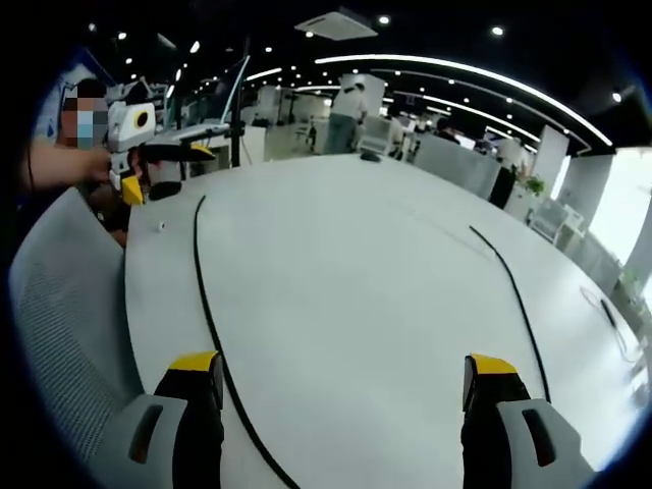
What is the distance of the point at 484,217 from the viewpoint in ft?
1.994

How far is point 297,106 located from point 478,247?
5.999 meters

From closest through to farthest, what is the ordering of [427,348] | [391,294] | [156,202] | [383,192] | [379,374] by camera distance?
[379,374] → [427,348] → [391,294] → [156,202] → [383,192]

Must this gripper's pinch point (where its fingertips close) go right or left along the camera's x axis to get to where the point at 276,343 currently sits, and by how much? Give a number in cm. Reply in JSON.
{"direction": "left", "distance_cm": 6.0}

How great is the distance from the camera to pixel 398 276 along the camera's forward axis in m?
0.298

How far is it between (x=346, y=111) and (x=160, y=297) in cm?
391.7

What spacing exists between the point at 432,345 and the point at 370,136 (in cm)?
327.7

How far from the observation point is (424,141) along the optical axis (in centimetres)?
100.6

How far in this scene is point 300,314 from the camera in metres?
0.224

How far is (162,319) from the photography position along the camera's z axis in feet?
0.581

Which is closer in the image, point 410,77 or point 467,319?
point 467,319

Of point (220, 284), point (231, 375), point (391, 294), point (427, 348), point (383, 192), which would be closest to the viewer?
point (231, 375)

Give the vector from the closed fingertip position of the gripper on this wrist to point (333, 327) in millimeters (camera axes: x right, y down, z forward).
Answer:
(-5, 16, 91)

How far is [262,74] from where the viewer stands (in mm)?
4104

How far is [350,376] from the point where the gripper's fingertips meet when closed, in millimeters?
71

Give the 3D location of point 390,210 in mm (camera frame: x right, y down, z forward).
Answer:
(132, -99, 485)

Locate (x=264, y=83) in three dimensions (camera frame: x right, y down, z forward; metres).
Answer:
(-1.915, -4.660, 4.330)

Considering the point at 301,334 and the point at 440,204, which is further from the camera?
the point at 440,204

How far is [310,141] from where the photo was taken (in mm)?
4399

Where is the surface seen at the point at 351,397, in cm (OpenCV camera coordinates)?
(1.5, 12.6, 15.6)

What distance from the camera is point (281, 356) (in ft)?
0.592

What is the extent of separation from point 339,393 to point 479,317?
22.2 cm

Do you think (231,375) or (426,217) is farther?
(426,217)

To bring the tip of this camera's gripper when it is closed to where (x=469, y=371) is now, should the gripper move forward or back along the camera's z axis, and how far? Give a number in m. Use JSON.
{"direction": "back", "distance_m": 0.041}

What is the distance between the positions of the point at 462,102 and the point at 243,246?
6416 mm

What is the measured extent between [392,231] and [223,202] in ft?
1.181

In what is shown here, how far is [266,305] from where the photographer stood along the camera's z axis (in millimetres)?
226
